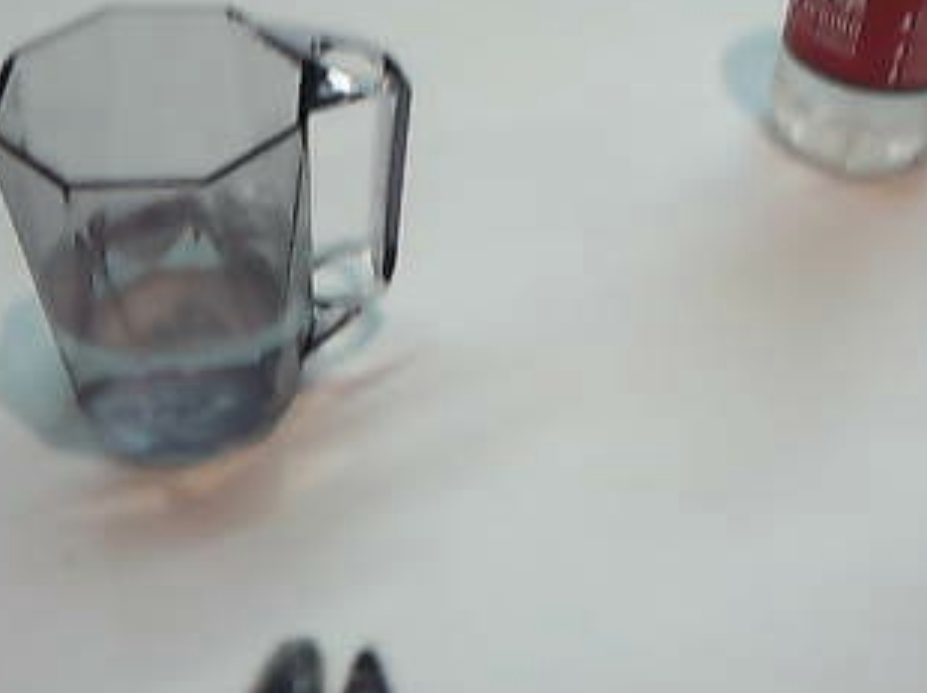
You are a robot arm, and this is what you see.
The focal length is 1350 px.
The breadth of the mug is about ten centimetres.
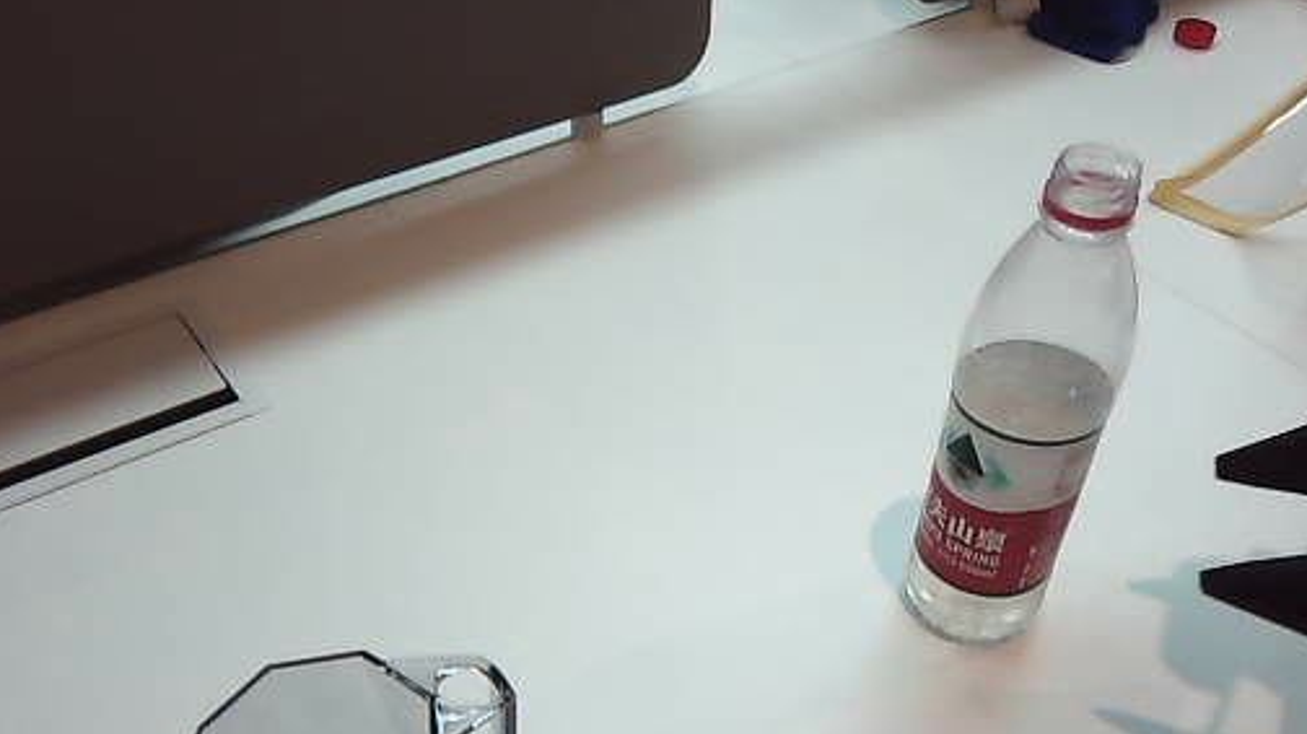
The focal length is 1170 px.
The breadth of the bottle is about six centimetres.
